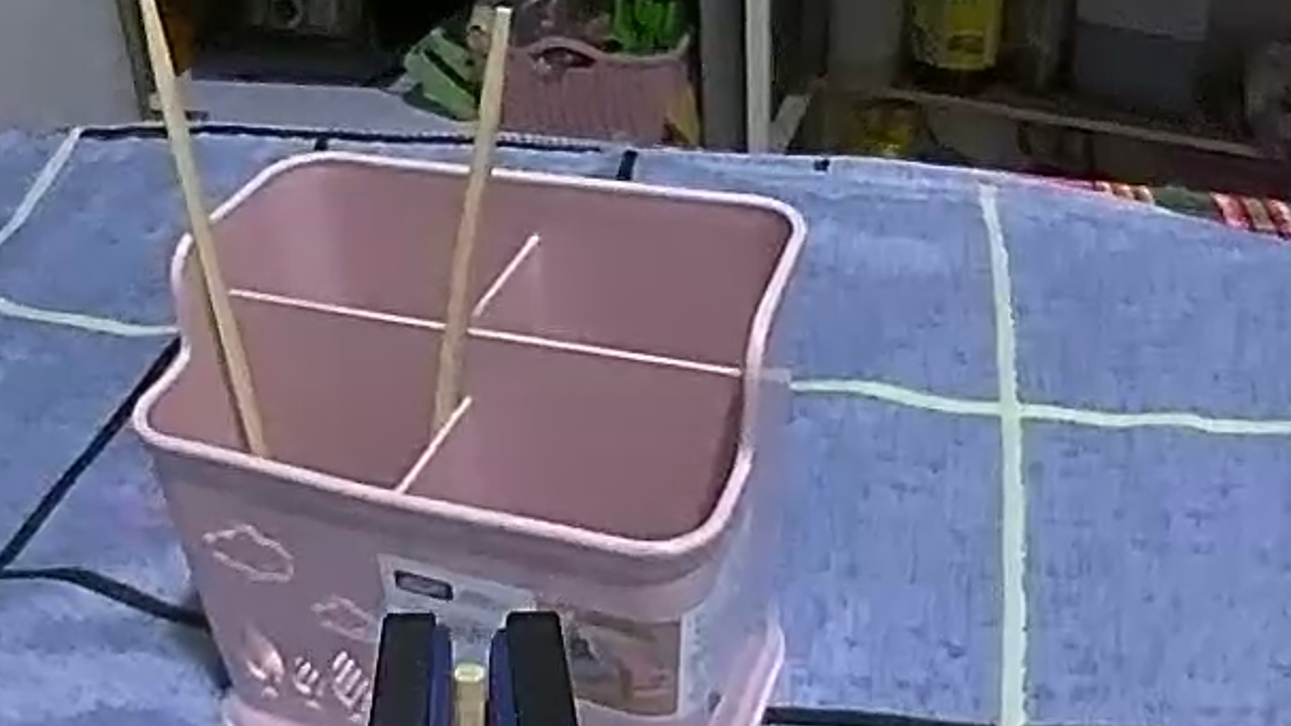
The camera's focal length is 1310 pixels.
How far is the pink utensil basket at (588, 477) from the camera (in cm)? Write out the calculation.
Real span ≈ 14.5 cm
Edges: (143, 442), (760, 514)
Span in pixels = √((760 - 143)² + (514 - 442)²) = 621 px
Distance from the camera = focal length · real span / span in pixels = 1310 · 14.5 / 621 = 30.6 cm
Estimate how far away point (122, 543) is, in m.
0.437
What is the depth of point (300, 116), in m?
1.496
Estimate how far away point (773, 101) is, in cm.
127.5
